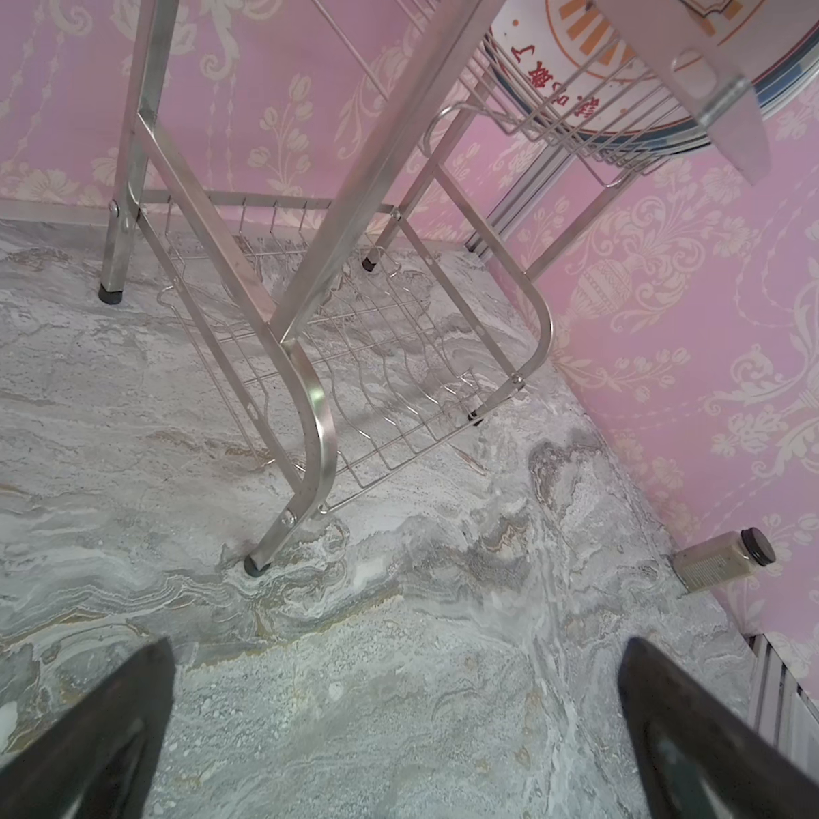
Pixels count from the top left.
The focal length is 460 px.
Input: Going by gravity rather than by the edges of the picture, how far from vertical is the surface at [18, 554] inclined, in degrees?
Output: Approx. 90°.
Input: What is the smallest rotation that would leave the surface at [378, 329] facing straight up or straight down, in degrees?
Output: Approx. 1°.
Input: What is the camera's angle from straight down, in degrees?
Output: Approx. 51°.
